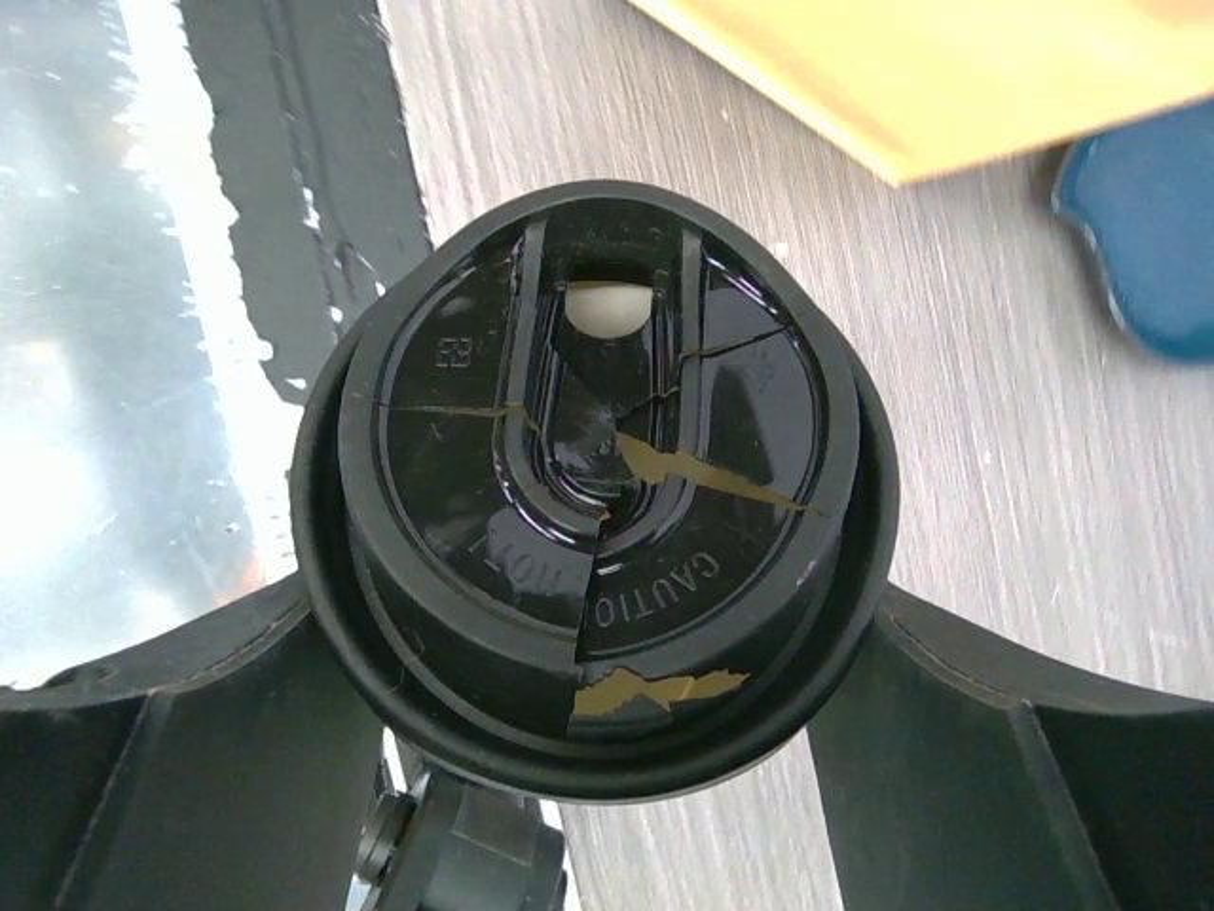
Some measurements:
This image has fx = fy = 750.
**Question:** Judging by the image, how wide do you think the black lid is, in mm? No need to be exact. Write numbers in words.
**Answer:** seventy-seven millimetres

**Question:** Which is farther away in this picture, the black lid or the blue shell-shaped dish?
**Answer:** the blue shell-shaped dish

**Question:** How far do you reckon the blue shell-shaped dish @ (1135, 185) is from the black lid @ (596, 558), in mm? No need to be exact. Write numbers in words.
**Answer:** four hundred seventy-two millimetres

